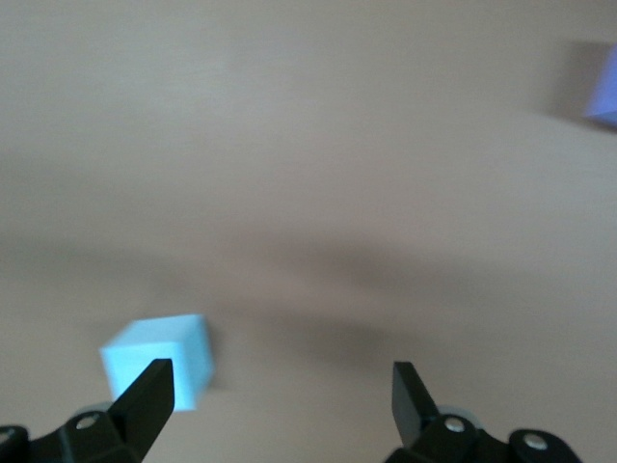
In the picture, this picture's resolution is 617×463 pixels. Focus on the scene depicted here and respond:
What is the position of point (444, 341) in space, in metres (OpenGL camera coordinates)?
(0.128, -0.104, -0.355)

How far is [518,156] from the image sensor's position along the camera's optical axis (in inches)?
12.79

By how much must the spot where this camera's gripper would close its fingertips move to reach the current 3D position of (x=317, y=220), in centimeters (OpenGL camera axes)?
(1.7, 7.1, -17.0)

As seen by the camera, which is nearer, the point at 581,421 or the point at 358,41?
the point at 358,41

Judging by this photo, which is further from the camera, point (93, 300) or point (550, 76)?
point (93, 300)

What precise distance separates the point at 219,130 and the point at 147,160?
0.069 m

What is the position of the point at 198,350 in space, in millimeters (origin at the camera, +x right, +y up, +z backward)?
(-101, -105, -332)

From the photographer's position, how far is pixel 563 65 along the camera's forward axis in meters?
0.311

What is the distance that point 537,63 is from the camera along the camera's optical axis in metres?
0.311

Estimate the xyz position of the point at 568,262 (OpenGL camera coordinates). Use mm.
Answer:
(238, -28, -342)

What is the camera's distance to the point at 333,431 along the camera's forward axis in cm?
37.1

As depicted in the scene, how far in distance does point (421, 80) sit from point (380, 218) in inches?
4.80

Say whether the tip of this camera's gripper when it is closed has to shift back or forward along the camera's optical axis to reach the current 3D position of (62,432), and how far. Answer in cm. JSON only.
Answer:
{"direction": "back", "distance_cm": 6.1}

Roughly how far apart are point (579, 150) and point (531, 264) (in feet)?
0.353

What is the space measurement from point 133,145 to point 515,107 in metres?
0.331

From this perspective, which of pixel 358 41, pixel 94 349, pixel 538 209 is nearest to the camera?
pixel 358 41

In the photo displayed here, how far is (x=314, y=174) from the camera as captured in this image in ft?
1.073

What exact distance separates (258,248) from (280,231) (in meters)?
0.025

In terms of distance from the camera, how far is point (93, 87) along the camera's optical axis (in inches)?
12.37

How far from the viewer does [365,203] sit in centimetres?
33.2

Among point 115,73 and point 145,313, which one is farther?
point 145,313

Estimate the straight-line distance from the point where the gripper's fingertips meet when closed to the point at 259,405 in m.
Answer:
0.234

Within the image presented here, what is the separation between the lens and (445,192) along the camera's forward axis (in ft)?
1.083

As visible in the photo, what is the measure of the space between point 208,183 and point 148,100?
85 mm

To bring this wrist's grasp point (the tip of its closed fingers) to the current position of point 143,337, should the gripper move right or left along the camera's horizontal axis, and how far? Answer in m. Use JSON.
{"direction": "left", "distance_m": 0.130}

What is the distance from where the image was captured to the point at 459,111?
1.044 feet

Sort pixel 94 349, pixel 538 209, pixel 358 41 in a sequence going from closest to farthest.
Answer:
pixel 358 41 → pixel 538 209 → pixel 94 349
